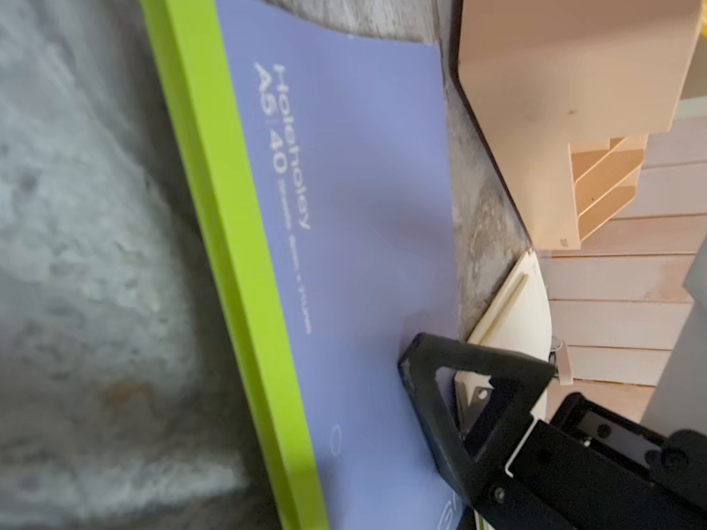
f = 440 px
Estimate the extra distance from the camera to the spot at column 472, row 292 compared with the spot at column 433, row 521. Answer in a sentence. The range offset of the spot at column 472, row 292 beyond the spot at column 433, row 521 is 8.7 cm.
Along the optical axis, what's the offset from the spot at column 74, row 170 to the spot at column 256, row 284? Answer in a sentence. Seen from the camera, the spot at column 256, row 284 lies further off than the spot at column 74, row 170 by about 2.3 cm.
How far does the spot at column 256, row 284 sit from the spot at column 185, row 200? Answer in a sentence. The distance of the spot at column 185, row 200 from the spot at column 256, row 284 is about 1.9 cm.
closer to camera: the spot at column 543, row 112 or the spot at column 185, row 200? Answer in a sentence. Measured from the camera, the closer of the spot at column 543, row 112 and the spot at column 185, row 200 is the spot at column 185, row 200.
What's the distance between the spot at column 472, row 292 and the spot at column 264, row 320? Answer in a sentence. The distance from the spot at column 472, row 292 to the spot at column 264, row 320 is 19.5 cm.
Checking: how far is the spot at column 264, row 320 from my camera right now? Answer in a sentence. Judging by eye, the spot at column 264, row 320 is 8.8 cm from the camera.
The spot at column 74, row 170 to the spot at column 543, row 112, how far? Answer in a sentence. Taking depth into account, the spot at column 74, row 170 and the spot at column 543, row 112 are 22.2 cm apart.
